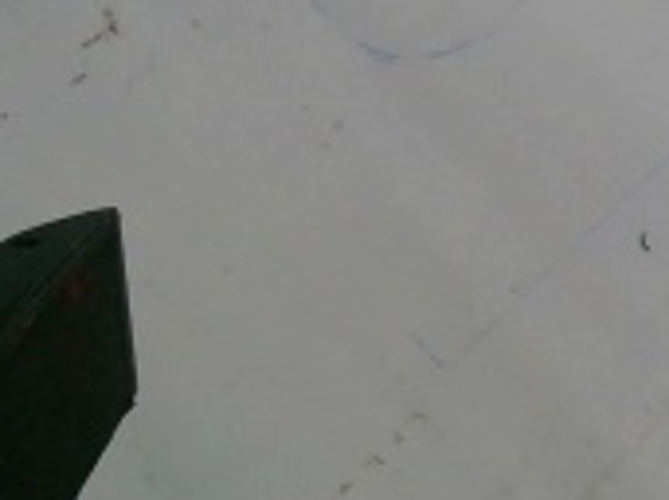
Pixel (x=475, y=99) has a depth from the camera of 28 centimeters.
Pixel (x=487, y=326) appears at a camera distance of 26 centimeters.
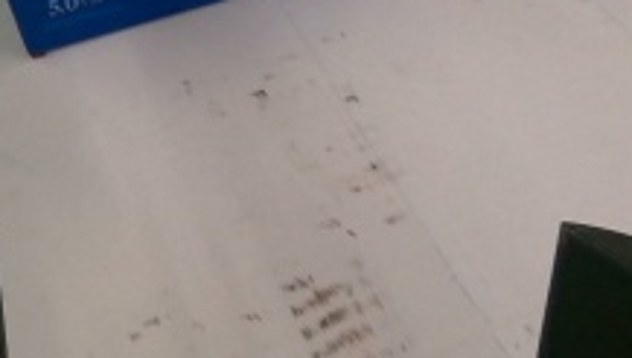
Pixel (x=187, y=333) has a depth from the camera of 28 centimeters.
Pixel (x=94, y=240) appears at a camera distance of 30 centimeters.
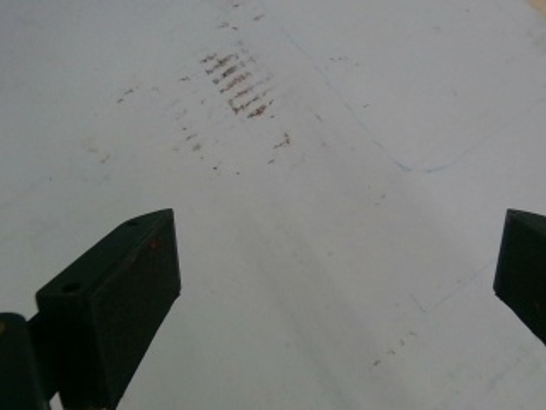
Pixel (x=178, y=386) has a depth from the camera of 23 centimeters.
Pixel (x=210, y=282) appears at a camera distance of 25 centimeters.
